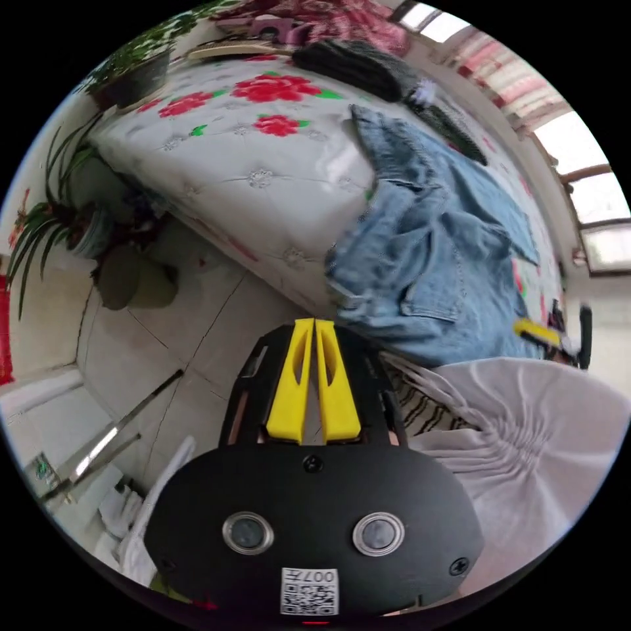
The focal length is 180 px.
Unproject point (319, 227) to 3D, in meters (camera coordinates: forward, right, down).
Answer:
(0.234, 0.001, -0.128)

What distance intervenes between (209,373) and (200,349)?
0.16 m

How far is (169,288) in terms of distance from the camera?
85.5 centimetres

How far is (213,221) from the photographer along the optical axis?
257mm

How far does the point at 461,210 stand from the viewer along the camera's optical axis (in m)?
0.27

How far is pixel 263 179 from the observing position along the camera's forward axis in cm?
21.3

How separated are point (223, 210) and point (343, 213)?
0.18 metres

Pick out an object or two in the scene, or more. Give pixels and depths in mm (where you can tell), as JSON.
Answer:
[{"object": "blue jeans", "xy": [434, 263]}, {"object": "tiled floor", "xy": [164, 342], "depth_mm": 918}, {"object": "floral bed", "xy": [263, 171], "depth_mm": 212}]

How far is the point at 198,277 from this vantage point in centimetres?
95.8

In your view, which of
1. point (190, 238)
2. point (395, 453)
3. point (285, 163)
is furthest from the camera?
point (190, 238)

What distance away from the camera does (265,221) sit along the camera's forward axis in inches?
8.98

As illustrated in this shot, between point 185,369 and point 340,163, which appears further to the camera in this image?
point 185,369

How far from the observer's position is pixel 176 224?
909 mm

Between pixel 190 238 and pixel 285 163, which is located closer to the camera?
pixel 285 163

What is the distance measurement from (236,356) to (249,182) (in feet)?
3.24

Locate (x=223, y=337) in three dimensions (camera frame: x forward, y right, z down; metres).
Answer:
(1.002, -0.556, 0.098)

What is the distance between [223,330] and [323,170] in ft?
3.27

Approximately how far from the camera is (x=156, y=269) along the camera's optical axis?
0.71 metres
